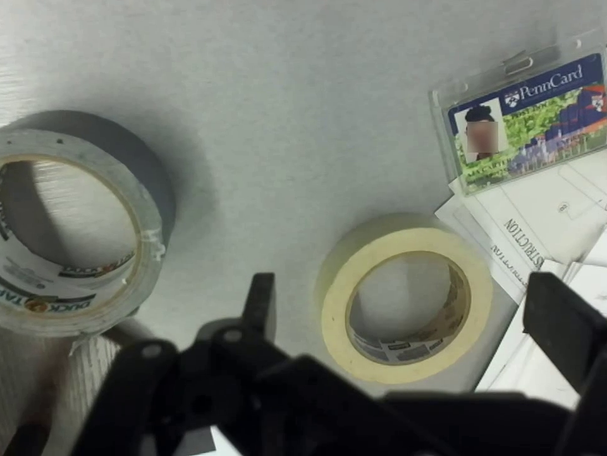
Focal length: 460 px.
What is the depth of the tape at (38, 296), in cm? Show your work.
Physical size ≈ 10.8 cm
Opposite edges: (13, 329), (74, 111)
Size in pixels = √((74 - 13)² + (329 - 111)²) = 226 px
Depth = focal length × physical size / size in pixels = 460 × 10.8 / 226 = 22.0 cm
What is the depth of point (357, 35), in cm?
24.2
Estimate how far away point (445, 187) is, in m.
0.285
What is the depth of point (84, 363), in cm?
27.6
